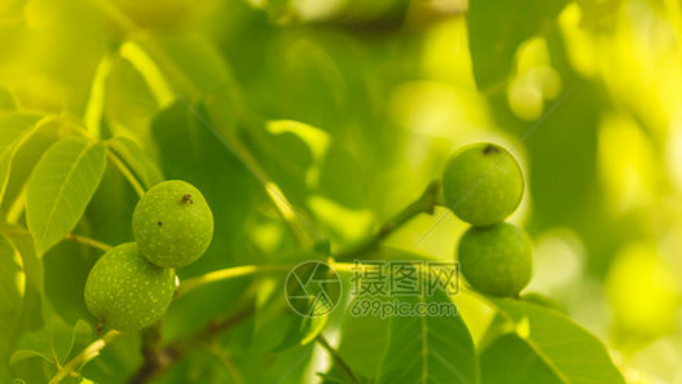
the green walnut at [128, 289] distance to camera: 0.548 m
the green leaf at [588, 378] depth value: 0.610 m
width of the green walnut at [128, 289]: 0.038 m
